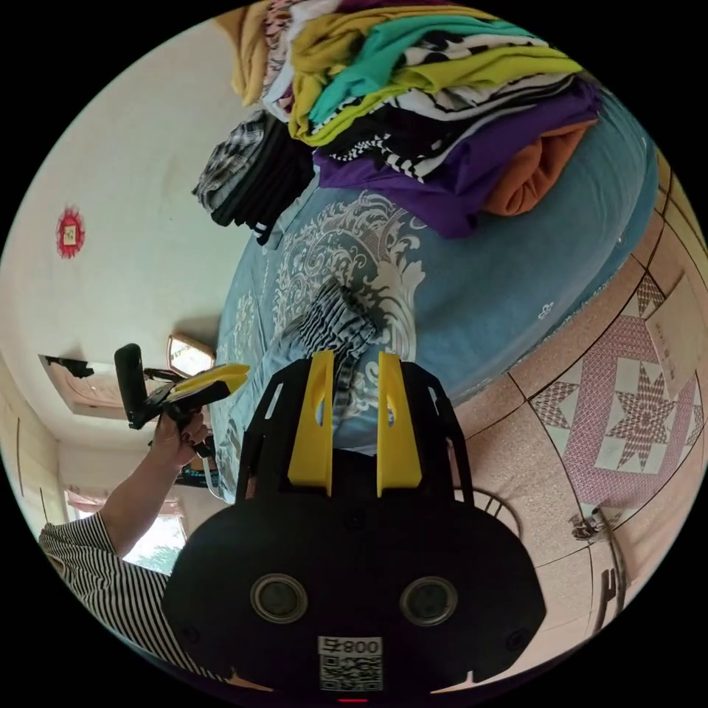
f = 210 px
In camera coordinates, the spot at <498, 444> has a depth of 760 millimeters.
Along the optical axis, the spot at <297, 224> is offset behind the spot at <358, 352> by 293 millimeters.
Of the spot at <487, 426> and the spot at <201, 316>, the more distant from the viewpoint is the spot at <201, 316>.
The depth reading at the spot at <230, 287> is 1339 millimeters.
